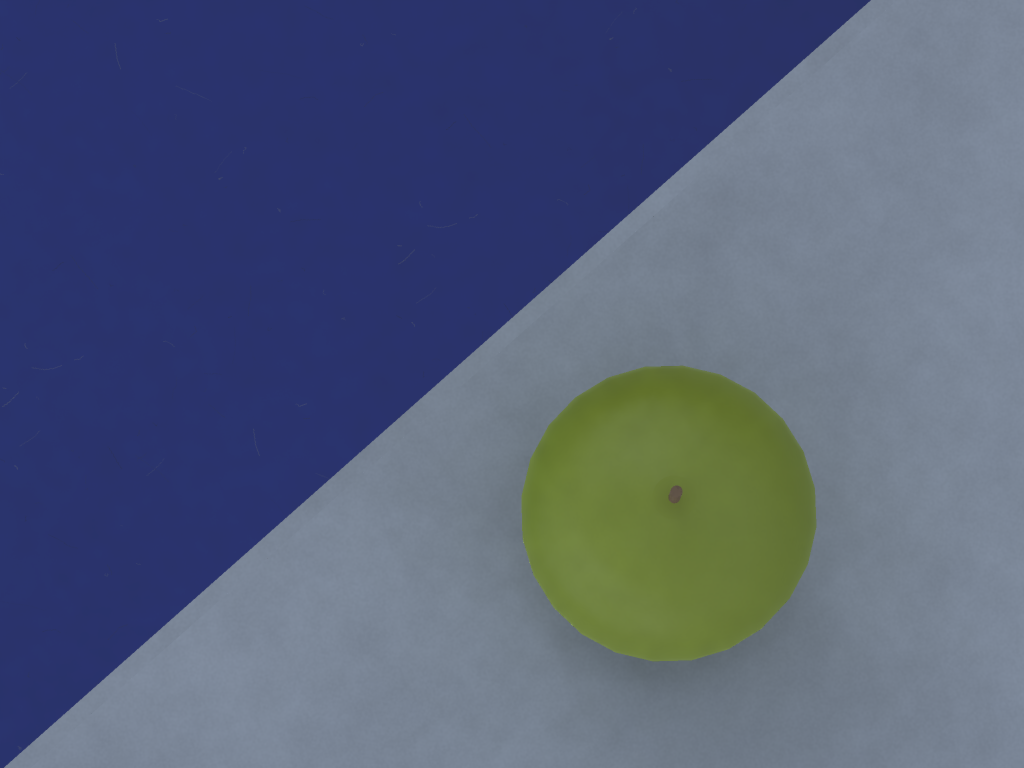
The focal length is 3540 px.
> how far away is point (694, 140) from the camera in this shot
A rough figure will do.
Maybe 144 cm.
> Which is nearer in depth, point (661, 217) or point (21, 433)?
Point (661, 217), by the look of it.
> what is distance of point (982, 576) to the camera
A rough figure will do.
It's about 79 cm away.
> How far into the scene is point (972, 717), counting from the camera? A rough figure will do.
It's 79 cm away.
